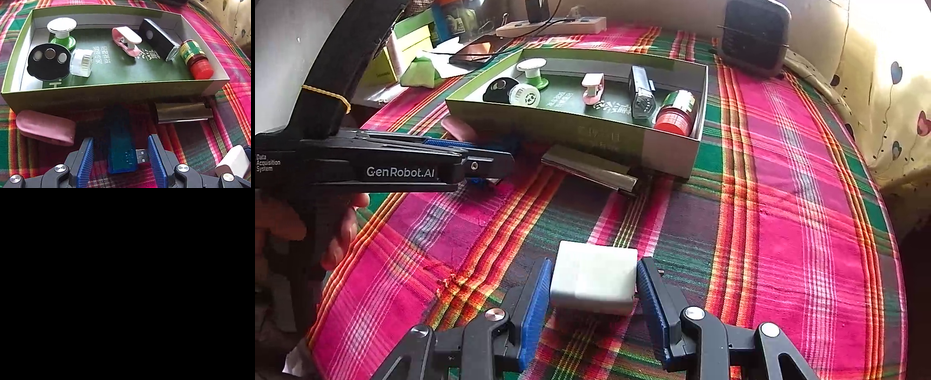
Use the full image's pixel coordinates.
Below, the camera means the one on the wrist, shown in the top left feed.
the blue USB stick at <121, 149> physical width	2.1cm
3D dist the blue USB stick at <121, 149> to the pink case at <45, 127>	6.0cm
